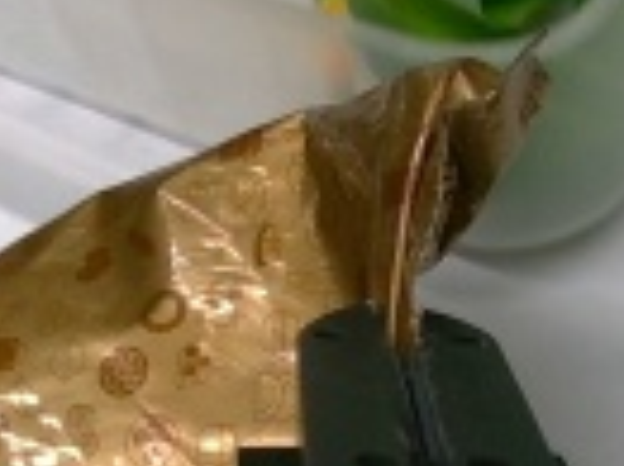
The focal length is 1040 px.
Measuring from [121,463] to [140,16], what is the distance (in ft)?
0.30

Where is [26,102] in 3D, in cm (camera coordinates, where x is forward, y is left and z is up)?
(24.7, 6.7, 3.0)

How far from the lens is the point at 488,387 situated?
0.09m

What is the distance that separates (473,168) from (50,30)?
0.418 feet

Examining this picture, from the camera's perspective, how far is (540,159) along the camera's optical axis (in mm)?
154

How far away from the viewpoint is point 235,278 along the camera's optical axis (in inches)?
5.08

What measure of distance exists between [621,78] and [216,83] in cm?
7.1

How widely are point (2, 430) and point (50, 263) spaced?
0.03 meters

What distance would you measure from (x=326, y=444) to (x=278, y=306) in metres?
0.04

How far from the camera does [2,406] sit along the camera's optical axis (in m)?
0.13

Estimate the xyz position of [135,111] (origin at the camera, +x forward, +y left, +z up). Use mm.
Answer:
(221, 37, 25)

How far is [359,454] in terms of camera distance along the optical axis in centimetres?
8.1

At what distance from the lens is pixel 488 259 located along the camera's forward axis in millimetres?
181

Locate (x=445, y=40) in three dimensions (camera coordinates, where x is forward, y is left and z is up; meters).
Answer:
(0.140, -0.017, 0.025)

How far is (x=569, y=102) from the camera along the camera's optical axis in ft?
0.48

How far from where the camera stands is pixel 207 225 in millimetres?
135

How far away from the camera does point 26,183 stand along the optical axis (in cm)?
22.6
